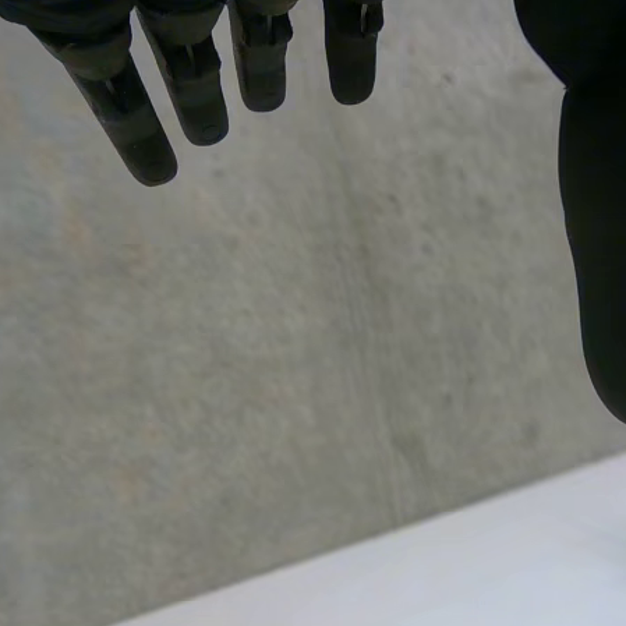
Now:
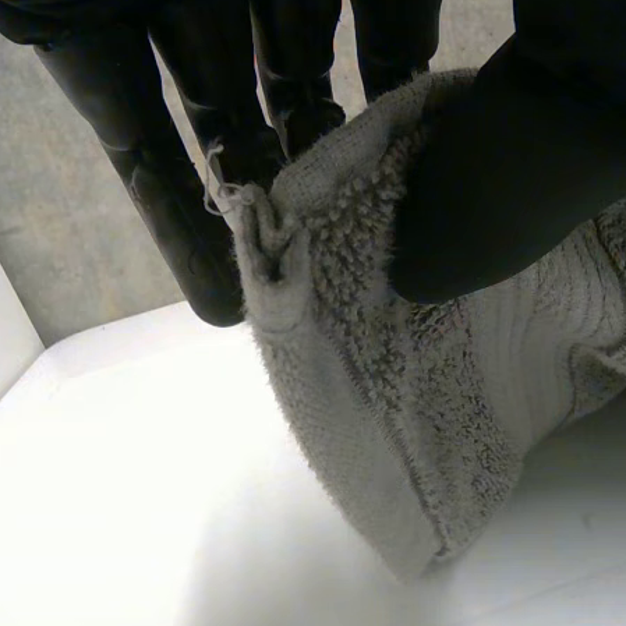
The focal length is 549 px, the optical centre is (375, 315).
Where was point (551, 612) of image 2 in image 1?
out of view
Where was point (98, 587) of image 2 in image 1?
out of view
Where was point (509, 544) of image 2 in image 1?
out of view
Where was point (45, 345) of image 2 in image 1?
out of view
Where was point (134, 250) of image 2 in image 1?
[33, 579]
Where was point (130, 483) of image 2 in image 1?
out of view
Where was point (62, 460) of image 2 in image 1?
out of view
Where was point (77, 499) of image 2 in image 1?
out of view
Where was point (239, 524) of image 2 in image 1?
out of view
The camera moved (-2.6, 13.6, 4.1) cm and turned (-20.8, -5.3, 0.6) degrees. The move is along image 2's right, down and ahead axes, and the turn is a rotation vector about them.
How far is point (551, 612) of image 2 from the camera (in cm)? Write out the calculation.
Same point in image 1: out of view, so can't triangulate
Estimated depth ≈ 20.9 cm
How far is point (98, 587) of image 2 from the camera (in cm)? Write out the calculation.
Same point in image 1: out of view, so can't triangulate
Estimated depth ≈ 29.1 cm
